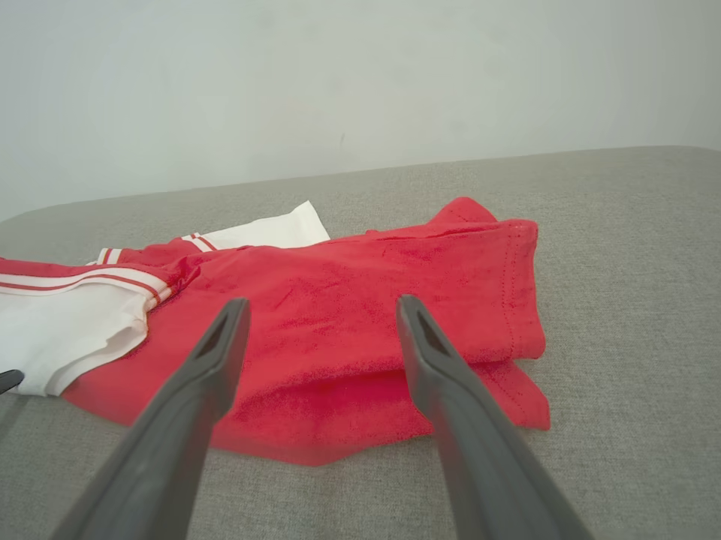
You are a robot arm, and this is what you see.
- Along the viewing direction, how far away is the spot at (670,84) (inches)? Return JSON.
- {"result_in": 20.5}
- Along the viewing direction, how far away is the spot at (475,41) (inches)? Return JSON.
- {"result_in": 20.8}
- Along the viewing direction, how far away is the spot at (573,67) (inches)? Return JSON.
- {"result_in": 20.9}
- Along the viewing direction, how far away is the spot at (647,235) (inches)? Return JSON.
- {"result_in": 11.5}
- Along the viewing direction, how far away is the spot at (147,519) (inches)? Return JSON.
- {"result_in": 2.0}
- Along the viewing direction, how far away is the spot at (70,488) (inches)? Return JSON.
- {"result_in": 7.5}
